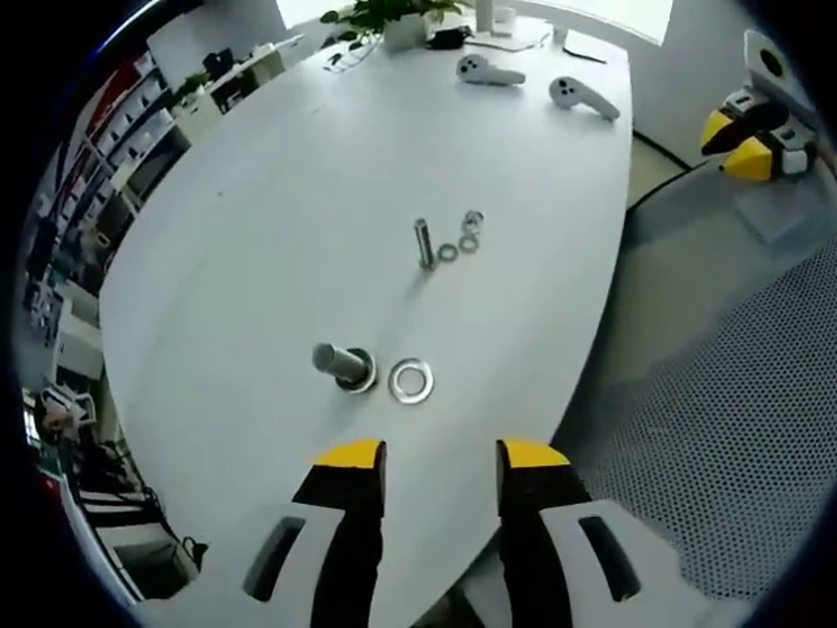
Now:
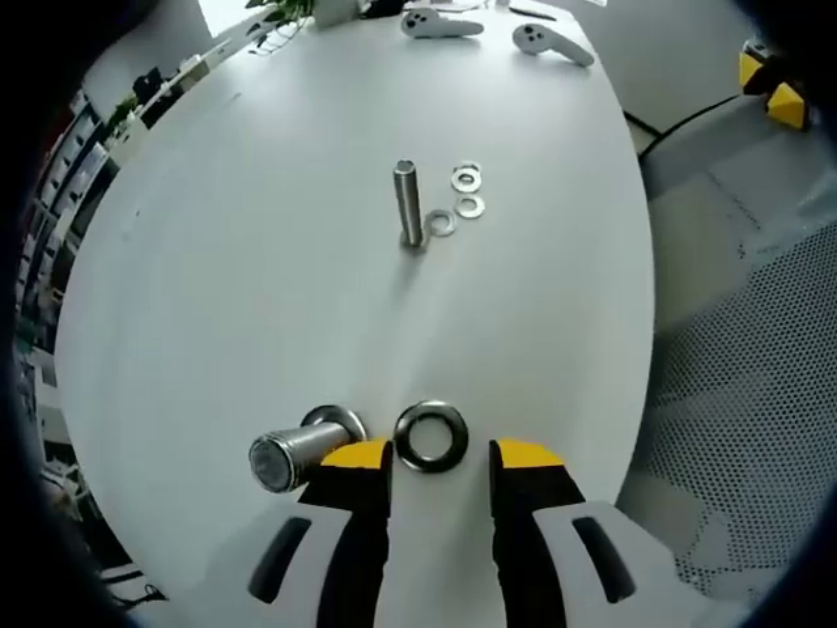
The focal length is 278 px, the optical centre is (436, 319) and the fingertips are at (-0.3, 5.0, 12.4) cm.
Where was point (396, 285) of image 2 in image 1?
[408, 295]
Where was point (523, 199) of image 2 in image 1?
[512, 242]
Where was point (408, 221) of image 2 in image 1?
[423, 250]
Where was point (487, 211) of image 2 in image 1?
[484, 248]
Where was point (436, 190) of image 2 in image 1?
[447, 231]
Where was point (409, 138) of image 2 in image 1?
[441, 184]
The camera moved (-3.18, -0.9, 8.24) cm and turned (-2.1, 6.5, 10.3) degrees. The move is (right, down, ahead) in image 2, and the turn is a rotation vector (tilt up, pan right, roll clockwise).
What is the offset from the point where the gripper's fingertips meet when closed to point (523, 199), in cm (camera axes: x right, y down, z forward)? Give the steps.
In image 1: (512, 242)
Lens distortion: too large to triangulate
Estimated depth ≈ 17.1 cm
Right of the camera ≈ 6.0 cm
Down from the camera ≈ -8.2 cm
Offset = (right, down, depth) - fingertips = (6.0, -8.2, 17.1) - (-0.3, 5.0, 12.4) = (6.3, -13.2, 4.7) cm
Would the fingertips close on that exact spot? no
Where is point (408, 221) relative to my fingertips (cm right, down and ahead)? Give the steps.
In image 1: (423, 250)
Lens distortion: small
Without the rotation = (423, 250) rotated by (2.1, -6.5, -10.3) degrees = (378, 244)
Disparity in x = 378 - 408 = -30 px
Pixels from centre = 378 - 436 = -58 px
Depth = (focal length * move right - pixels from centre * move ahead) / disparity = (278 * (-3.18) - (-58) * 8.24) / (-30) = (-884.04 - (-477.92)) / (-30) = -406.12 / (-30) = 13.5 cm
Right of the camera ≈ -1.4 cm
Down from the camera ≈ -5.0 cm
Offset = (right, down, depth) - fingertips = (-1.4, -5.0, 13.5) - (-0.3, 5.0, 12.4) = (-1.1, -10.0, 1.1) cm
Would the fingertips close on that exact spot? no
